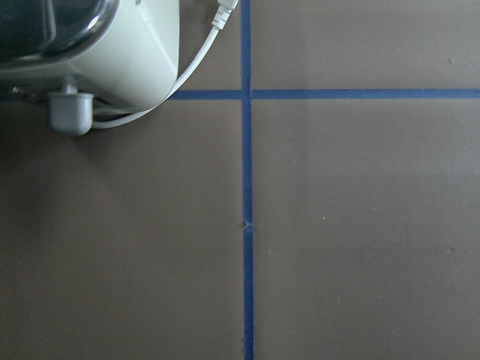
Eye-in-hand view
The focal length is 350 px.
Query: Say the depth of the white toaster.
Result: ~0.188 metres.
